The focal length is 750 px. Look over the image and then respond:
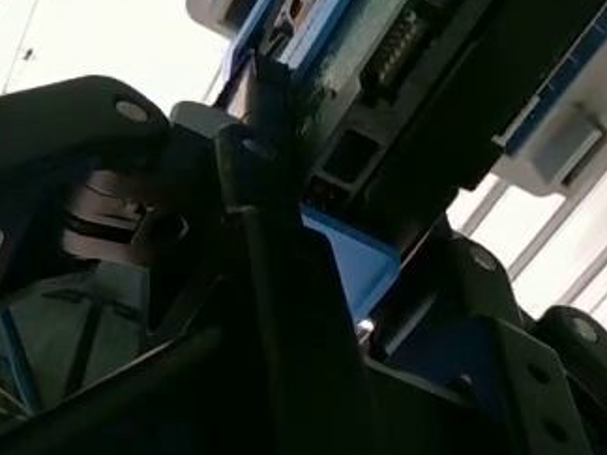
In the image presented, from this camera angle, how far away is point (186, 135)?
0.119 m

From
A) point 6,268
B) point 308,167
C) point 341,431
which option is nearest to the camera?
point 341,431

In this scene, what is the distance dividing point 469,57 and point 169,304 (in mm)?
58

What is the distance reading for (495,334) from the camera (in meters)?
0.106

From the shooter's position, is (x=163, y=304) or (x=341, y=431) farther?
(x=163, y=304)

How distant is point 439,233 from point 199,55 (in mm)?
231

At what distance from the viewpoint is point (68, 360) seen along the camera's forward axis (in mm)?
1475

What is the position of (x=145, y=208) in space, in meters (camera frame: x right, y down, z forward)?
(-0.024, -0.003, 0.112)

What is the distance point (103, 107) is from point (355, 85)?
3.9 cm

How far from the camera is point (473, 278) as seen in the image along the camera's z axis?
0.124m

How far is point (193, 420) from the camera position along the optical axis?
0.077 metres

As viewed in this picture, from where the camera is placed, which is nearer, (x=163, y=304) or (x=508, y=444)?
(x=508, y=444)

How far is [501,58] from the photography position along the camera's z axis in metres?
0.110

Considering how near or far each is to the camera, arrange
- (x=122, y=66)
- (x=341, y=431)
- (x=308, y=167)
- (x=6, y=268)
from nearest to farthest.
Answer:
(x=341, y=431)
(x=6, y=268)
(x=308, y=167)
(x=122, y=66)

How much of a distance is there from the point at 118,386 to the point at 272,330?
0.056ft

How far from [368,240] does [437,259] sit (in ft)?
0.049

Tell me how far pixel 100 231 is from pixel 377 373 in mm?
46

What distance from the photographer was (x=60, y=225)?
106mm

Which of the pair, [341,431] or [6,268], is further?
[6,268]

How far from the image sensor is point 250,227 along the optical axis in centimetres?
9.6

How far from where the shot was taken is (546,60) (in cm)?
11.0

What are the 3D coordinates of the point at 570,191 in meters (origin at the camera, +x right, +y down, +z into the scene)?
(0.126, -0.017, 0.354)

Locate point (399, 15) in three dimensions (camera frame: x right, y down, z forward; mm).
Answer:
(15, -33, 113)
